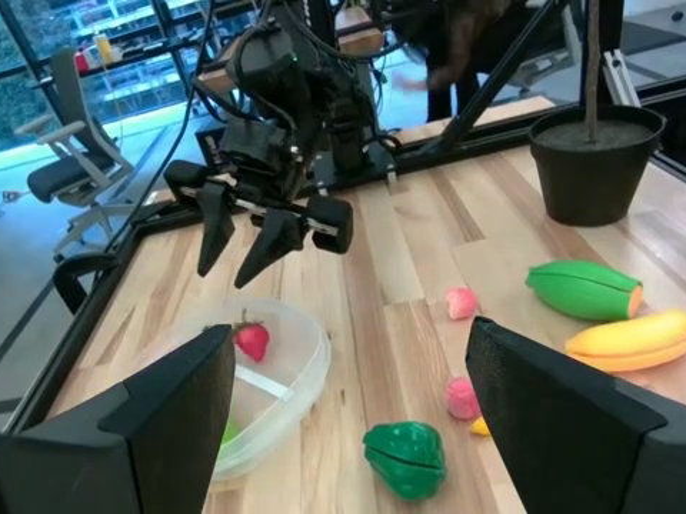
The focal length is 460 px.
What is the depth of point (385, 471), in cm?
30.4
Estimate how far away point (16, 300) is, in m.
2.48
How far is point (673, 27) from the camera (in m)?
3.67
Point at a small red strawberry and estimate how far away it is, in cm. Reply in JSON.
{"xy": [253, 340], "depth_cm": 44.2}
